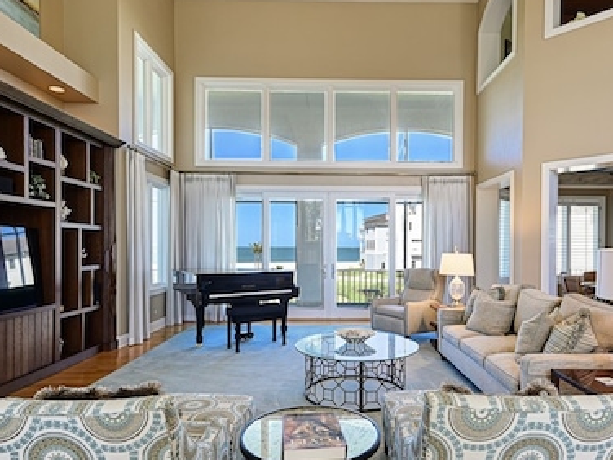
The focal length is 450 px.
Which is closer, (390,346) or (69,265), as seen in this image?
(390,346)

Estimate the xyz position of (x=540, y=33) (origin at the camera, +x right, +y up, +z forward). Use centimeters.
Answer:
(293, 245, 556)

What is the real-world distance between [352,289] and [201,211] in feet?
9.44

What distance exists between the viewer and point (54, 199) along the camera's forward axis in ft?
16.3

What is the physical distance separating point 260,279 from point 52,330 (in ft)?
7.77

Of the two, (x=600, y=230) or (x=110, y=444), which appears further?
(x=600, y=230)

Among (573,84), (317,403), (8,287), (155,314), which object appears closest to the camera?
(317,403)

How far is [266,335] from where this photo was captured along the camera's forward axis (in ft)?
21.2

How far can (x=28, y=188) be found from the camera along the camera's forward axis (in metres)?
4.62

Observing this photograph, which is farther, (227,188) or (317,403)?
(227,188)

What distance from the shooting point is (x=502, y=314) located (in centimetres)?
425

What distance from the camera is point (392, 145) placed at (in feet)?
25.4

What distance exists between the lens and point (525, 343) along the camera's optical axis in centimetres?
333

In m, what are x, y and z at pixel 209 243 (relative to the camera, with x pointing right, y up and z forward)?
(-1.56, -0.24, 7.62)

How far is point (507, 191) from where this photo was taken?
7220 millimetres

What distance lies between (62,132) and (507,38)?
6340 mm

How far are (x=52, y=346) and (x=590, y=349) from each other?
495 centimetres

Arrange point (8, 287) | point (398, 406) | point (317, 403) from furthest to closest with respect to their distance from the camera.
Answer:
point (8, 287)
point (317, 403)
point (398, 406)

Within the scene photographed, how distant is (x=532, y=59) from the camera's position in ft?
18.3

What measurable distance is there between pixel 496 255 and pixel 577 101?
9.41ft

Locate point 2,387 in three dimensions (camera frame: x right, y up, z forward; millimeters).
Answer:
(-2647, -1388, 4174)

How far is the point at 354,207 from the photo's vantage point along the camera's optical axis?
25.8 feet

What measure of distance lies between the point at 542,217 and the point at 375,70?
151 inches
